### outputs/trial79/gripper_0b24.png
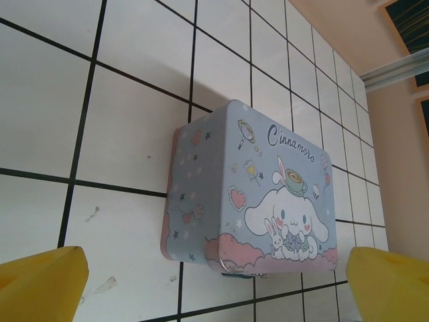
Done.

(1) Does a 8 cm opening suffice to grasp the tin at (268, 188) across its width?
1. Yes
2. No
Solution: 2.
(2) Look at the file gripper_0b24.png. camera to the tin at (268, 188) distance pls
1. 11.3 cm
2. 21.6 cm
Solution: 2.
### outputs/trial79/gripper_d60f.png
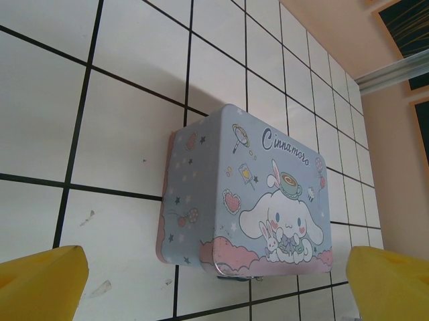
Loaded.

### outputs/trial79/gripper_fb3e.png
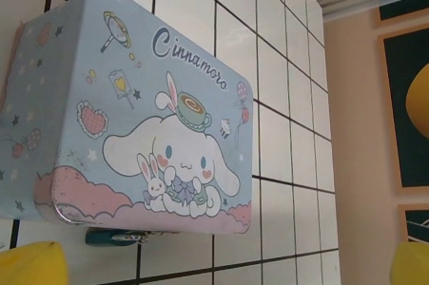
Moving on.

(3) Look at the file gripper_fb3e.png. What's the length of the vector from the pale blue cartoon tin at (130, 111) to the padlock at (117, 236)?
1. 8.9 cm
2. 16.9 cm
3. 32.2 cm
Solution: 1.
